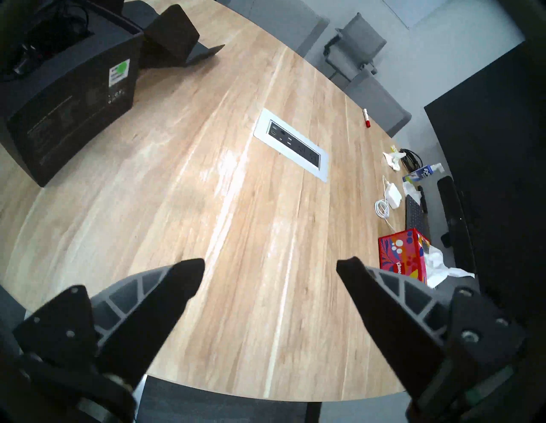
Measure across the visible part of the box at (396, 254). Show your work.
Real span ≈ 12.5 cm
Endpoints: (379, 253), (423, 256)
Span in the image = √((423 − 379)² + (256 − 253)²) = 44 px
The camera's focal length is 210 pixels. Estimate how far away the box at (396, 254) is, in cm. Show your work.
Depth = focal length × real span ÷ span in the image = 210 × 12.5 ÷ 44 = 59.7 cm
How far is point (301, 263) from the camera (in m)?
0.43
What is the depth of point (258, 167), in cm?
46.4
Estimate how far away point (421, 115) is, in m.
1.28
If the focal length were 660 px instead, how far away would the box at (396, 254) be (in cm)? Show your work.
Depth = focal length × real span ÷ span in the image = 660 × 12.5 ÷ 44 = 187.5 cm
